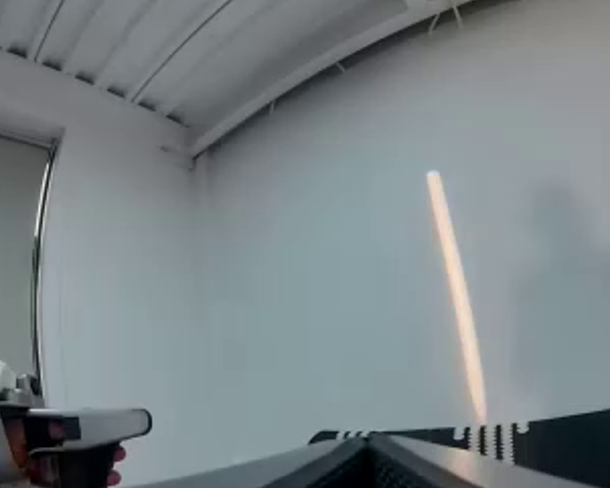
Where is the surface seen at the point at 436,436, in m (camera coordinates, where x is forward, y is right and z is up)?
(1.047, 0.522, -0.806)

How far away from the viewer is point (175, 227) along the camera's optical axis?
2.242m

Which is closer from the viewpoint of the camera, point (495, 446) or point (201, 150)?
point (495, 446)

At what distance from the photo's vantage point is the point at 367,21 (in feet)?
5.105

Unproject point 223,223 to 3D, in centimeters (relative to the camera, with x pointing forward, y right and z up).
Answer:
(227.1, -58.8, 15.0)

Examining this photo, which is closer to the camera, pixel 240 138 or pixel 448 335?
pixel 448 335

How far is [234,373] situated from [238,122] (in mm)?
1750

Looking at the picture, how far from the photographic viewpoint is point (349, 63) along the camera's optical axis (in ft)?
6.027

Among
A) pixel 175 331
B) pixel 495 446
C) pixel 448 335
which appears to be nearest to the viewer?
pixel 495 446

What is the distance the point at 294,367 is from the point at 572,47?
2203mm

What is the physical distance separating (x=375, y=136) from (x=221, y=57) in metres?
1.163

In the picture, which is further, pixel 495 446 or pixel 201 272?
pixel 201 272

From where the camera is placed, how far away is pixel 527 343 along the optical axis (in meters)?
0.944

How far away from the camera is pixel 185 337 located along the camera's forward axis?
2040 millimetres

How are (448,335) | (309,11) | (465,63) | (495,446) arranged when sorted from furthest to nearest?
(309,11) → (465,63) → (448,335) → (495,446)

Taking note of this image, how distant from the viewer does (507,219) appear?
1094 mm

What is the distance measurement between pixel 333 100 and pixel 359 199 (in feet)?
2.381

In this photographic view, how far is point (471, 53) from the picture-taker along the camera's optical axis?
4.382 ft

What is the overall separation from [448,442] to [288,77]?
7.122 ft

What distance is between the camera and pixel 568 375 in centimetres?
81.6

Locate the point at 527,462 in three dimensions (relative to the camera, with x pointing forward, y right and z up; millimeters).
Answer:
(759, 784, -803)

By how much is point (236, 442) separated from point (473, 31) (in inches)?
113.14

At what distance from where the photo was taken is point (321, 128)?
1.856m
